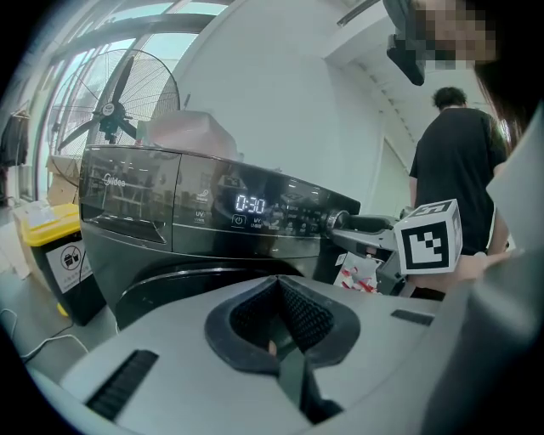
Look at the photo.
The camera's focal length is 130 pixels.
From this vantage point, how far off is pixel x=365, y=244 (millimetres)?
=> around 155 millimetres
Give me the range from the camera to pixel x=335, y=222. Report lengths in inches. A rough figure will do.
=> around 9 inches
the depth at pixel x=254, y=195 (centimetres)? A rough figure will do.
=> around 17 centimetres
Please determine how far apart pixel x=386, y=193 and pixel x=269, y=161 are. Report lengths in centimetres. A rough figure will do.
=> around 214 centimetres
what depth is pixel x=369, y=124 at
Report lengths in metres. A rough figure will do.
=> around 1.21 metres
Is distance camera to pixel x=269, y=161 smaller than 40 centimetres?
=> no
